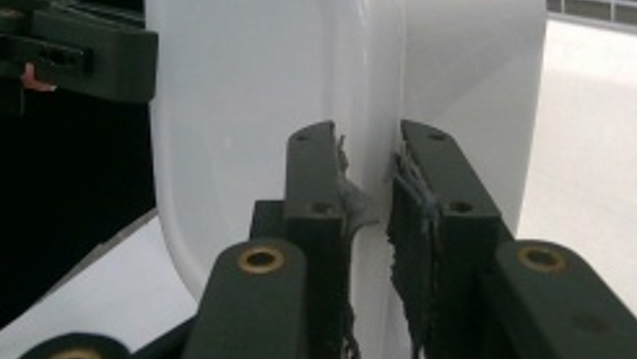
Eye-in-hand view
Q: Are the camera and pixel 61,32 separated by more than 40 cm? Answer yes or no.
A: no
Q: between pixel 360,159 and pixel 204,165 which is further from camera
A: pixel 204,165
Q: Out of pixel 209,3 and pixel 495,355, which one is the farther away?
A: pixel 209,3
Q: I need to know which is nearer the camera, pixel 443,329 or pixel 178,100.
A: pixel 443,329
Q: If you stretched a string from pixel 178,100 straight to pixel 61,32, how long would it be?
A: 4.2 cm
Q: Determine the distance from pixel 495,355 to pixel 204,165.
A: 12.5 cm
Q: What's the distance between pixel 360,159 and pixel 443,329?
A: 4.3 cm
